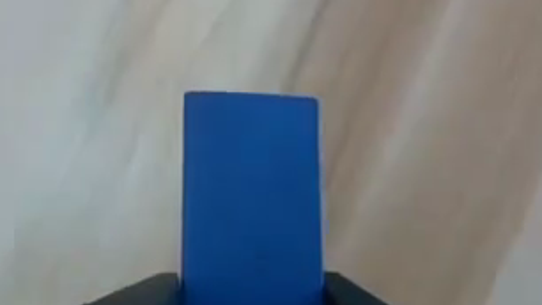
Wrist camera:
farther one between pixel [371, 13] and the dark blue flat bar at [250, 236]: Pixel [371, 13].
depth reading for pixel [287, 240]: 99 mm.
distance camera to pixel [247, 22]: 168 mm.
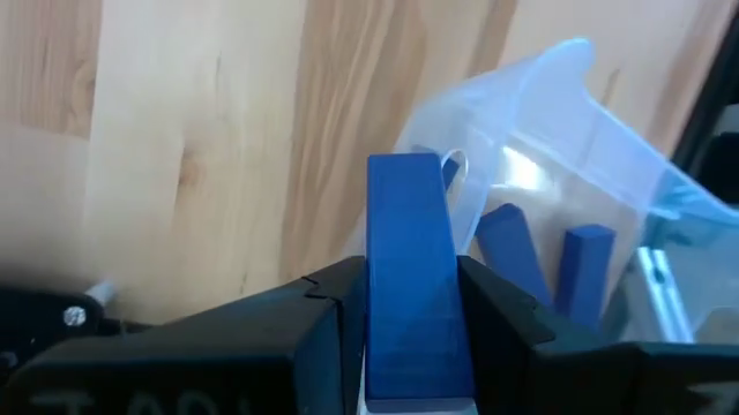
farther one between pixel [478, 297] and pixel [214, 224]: Pixel [214, 224].
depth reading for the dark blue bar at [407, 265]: 96 mm.
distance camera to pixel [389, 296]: 92 mm.
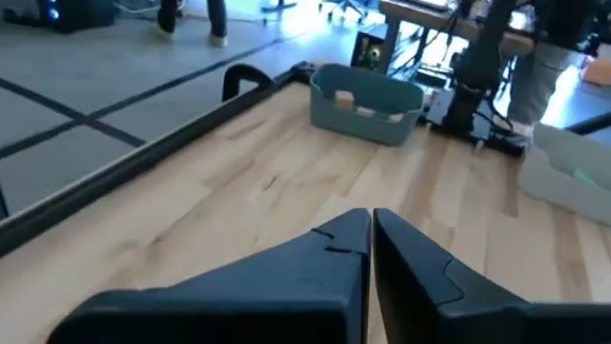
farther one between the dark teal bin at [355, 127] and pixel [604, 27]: Pixel [604, 27].
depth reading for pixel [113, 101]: 2369 mm.
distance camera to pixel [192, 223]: 471 mm.
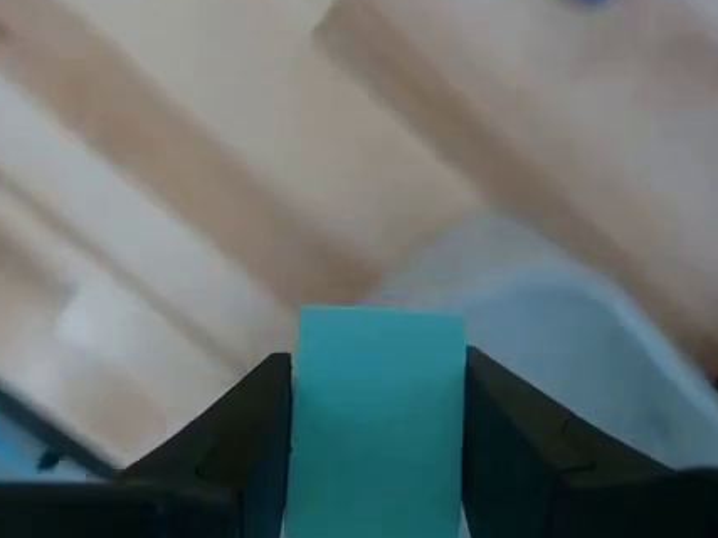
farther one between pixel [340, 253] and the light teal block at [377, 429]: Pixel [340, 253].
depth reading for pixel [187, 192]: 221 mm.
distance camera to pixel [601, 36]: 191 mm.
